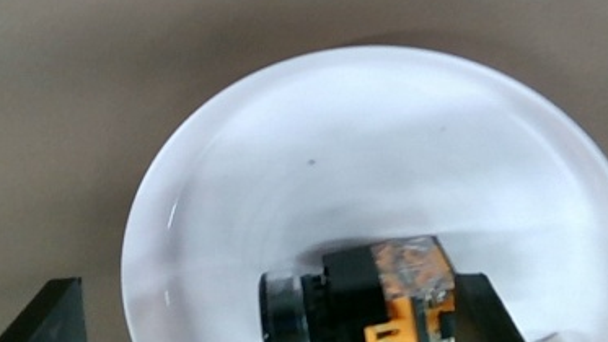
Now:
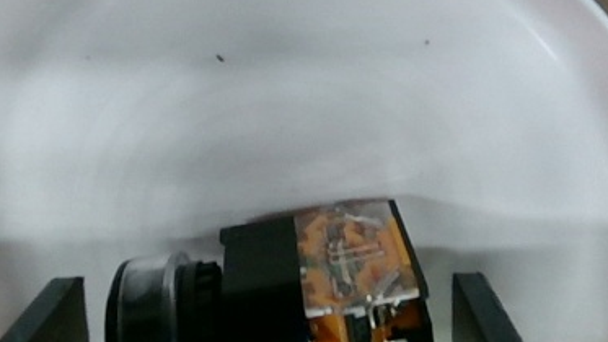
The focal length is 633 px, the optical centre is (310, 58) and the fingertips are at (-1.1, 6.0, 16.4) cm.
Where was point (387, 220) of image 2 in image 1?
[431, 248]
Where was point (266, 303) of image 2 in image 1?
[359, 295]
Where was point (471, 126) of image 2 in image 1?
[482, 176]
